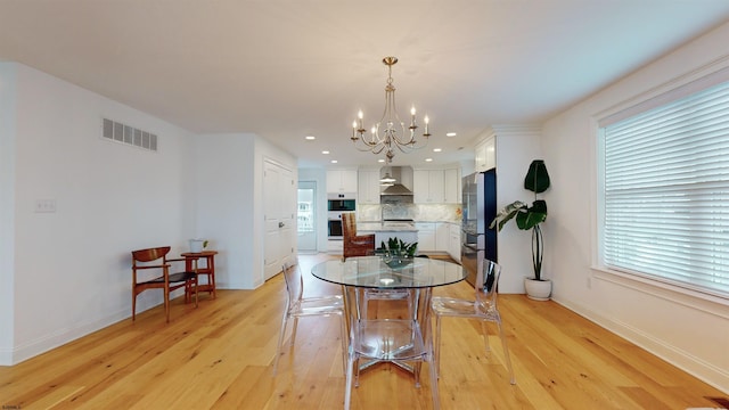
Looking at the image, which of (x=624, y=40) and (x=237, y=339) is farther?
(x=237, y=339)

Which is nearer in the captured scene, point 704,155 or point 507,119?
point 704,155

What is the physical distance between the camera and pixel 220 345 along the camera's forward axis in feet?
8.80

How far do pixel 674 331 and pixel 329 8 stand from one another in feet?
11.0

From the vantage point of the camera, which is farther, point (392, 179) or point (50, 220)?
point (392, 179)

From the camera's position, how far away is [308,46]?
2145 millimetres

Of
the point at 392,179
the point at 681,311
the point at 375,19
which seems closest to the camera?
the point at 375,19

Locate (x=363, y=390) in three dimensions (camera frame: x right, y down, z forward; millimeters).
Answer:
(-4, 1219, 2006)

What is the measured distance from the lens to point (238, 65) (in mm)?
2438

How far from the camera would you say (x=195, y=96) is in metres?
3.10

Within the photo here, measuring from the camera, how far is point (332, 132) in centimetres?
446

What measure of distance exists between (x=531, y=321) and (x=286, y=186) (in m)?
4.56

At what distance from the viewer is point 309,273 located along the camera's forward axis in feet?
18.4

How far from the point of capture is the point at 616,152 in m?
2.96

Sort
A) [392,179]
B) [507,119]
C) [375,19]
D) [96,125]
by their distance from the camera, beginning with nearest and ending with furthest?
[375,19]
[96,125]
[507,119]
[392,179]

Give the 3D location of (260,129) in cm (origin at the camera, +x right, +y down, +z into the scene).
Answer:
(-148, -108, 434)

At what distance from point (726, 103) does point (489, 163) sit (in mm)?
2609

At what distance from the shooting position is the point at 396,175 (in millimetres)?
7707

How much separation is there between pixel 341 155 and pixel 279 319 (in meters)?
3.77

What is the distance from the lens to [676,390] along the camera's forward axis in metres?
1.98

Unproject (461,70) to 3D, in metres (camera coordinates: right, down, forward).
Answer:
(0.80, -1.11, 2.50)

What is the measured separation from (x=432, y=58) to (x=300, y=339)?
104 inches

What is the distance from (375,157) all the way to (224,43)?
4.69 metres
